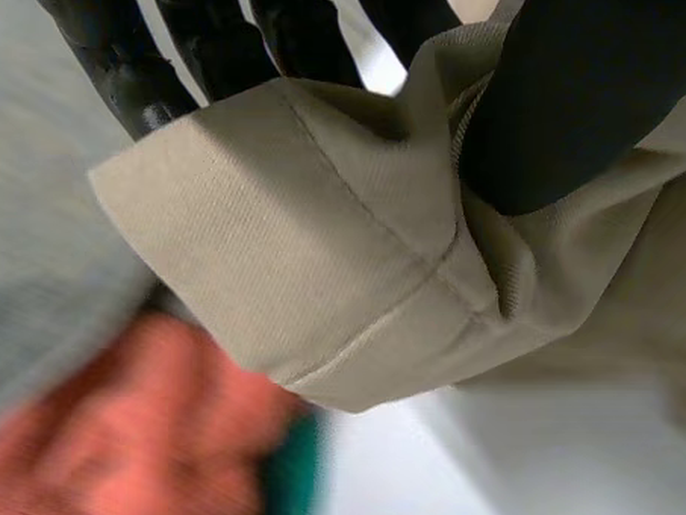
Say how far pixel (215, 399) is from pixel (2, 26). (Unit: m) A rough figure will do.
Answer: about 0.43 m
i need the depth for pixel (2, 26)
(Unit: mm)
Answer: about 509 mm
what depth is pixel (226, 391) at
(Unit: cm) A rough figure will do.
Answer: about 26 cm
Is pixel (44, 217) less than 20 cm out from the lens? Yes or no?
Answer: no
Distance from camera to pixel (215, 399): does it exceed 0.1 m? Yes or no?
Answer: yes
